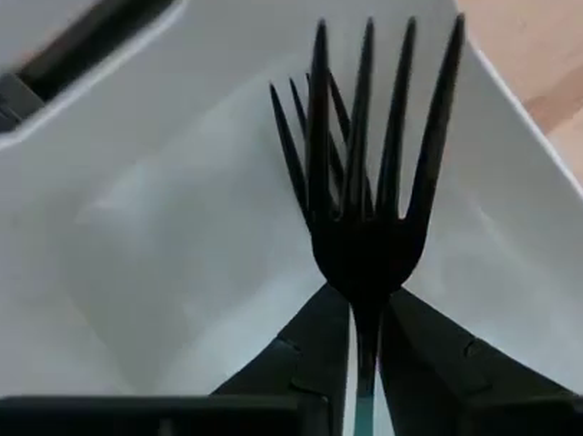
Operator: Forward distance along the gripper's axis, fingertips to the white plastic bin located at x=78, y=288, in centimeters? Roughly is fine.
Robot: approximately 4 cm
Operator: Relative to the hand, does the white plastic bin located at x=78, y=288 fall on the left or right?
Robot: left
